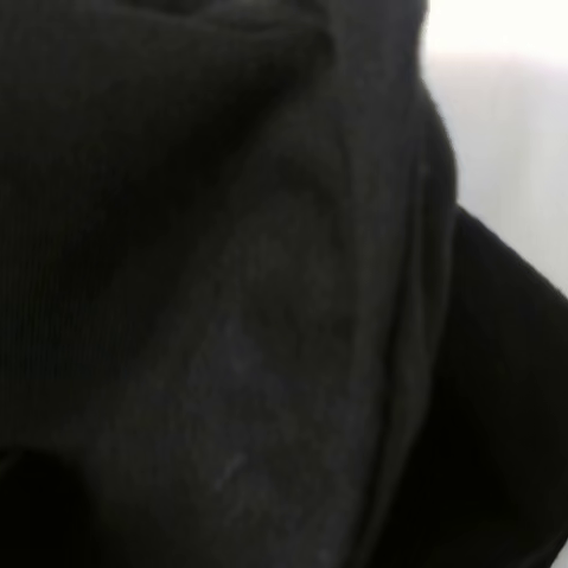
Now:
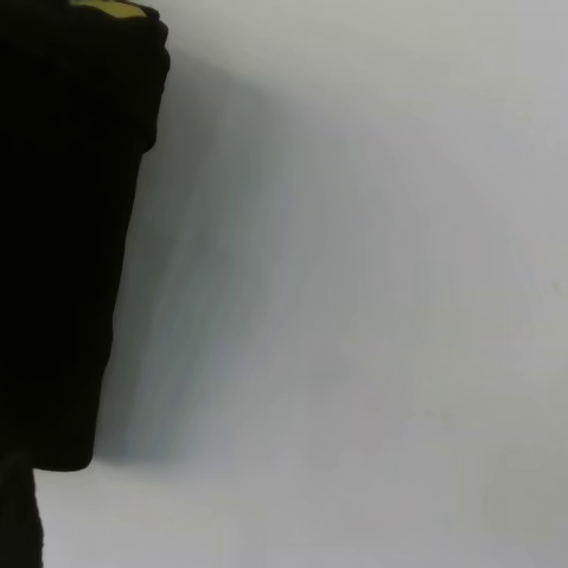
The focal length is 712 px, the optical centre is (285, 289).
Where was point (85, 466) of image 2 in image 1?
out of view
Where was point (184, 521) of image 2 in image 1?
out of view
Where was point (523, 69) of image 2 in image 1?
out of view
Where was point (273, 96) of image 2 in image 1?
out of view
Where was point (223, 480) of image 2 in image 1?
out of view
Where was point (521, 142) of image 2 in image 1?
out of view
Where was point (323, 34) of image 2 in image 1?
out of view
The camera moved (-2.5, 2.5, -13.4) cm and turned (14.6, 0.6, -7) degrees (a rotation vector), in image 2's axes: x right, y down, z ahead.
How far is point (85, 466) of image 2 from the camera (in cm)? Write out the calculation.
Same point in image 1: out of view, so can't triangulate
Depth ≈ 24.1 cm
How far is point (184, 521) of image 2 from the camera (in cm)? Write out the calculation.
Same point in image 1: out of view, so can't triangulate
Depth ≈ 24.7 cm
